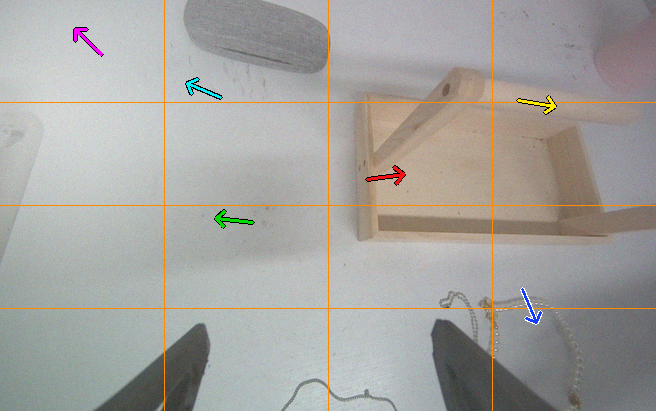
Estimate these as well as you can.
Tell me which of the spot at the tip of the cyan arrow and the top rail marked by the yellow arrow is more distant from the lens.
spot at the tip of the cyan arrow
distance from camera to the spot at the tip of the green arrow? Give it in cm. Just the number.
22.9
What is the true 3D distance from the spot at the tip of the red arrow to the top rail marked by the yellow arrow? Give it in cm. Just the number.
14.4
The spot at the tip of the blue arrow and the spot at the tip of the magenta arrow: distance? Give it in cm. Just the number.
60.0
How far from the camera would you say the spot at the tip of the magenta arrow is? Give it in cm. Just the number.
24.7
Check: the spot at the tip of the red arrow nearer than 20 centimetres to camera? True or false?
false
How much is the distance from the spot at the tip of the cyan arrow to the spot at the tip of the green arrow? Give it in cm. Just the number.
14.8
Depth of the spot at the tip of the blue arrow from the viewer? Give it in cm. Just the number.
26.8
